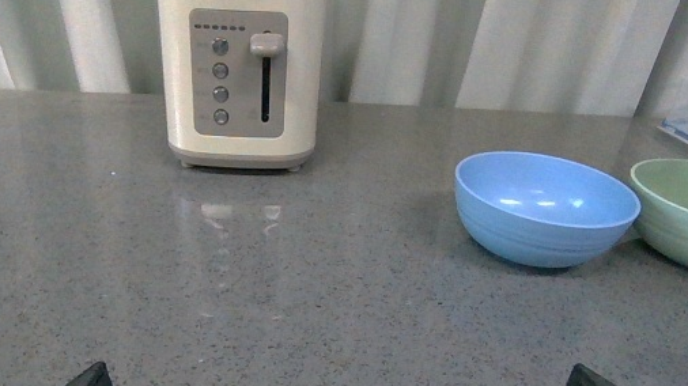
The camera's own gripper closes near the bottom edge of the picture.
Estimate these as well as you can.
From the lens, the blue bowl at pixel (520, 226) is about 37 cm away.
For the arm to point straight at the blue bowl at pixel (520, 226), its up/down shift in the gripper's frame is 9 cm down.
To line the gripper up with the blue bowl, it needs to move 16 cm to the right.
